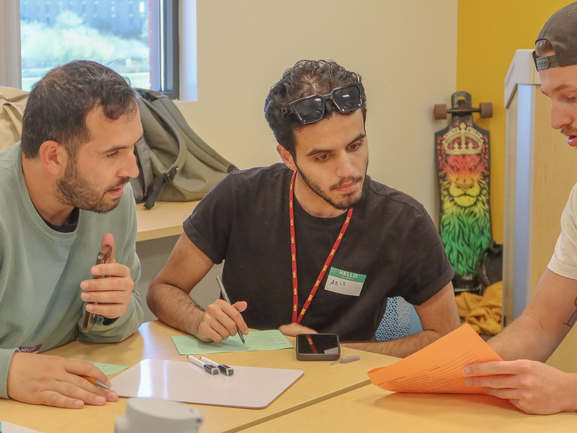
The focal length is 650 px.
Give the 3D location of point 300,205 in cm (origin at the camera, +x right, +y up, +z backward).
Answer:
(3, 3, -186)

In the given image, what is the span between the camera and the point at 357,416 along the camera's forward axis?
1101 millimetres

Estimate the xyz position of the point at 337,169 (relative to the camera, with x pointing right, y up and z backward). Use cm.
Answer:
(13, 12, -170)

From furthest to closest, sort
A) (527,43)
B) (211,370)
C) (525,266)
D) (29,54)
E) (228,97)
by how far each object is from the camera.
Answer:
(527,43) → (228,97) → (29,54) → (525,266) → (211,370)

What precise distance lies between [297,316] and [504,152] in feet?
10.5

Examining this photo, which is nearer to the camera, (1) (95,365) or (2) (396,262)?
(1) (95,365)

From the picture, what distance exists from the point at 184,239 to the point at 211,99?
1630 millimetres

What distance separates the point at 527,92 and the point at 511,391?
137 cm

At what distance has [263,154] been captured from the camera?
366 cm

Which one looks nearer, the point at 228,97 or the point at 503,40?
the point at 228,97

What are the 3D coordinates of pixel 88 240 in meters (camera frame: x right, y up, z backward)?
(-0.44, -0.05, -1.46)

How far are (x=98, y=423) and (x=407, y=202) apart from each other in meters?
1.06

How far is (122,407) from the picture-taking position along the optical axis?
1.13 m

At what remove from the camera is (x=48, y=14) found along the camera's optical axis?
2.93 meters

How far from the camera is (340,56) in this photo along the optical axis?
159 inches

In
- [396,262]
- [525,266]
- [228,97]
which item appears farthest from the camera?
[228,97]

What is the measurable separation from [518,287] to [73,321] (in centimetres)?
164

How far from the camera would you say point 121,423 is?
623 mm

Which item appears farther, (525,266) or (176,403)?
(525,266)

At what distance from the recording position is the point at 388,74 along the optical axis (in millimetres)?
4365

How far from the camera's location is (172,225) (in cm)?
237

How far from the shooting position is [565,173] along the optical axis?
2159 mm

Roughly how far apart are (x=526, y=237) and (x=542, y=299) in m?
0.73
